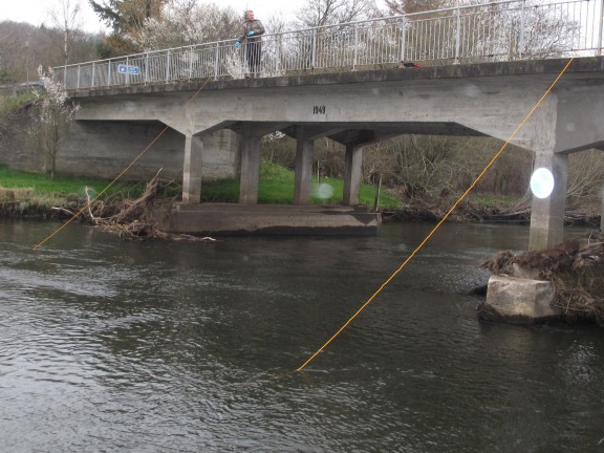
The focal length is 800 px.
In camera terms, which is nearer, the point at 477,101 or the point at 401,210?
the point at 477,101

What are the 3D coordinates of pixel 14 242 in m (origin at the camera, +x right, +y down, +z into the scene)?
(-8.11, 0.45, 22.76)

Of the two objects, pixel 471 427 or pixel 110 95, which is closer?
pixel 471 427

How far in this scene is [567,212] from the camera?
3828cm

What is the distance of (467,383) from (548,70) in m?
7.04

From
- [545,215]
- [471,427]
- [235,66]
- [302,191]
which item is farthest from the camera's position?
[302,191]

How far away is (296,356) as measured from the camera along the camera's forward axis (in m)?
12.1

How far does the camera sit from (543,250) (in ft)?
51.8

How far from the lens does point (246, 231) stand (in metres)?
28.6

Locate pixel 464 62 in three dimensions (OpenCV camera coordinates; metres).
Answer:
(3.70, -3.75, 17.96)

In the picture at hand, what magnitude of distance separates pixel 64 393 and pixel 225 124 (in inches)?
736

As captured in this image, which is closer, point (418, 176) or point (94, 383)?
point (94, 383)

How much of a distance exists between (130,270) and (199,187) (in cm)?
1030

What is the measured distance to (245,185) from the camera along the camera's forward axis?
30.3 m

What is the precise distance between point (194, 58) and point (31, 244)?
9.68m

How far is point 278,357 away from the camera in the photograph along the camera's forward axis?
1200cm

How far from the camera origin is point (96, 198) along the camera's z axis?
30.0 metres

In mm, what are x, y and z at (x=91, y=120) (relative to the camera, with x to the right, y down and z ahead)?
(-9074, -4614, 34556)

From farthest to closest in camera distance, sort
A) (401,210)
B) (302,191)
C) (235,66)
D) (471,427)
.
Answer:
(401,210)
(302,191)
(235,66)
(471,427)

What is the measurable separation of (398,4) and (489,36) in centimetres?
3012

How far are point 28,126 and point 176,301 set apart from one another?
841 inches

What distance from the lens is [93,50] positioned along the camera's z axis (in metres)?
54.1

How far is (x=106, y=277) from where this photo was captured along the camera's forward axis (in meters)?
18.2
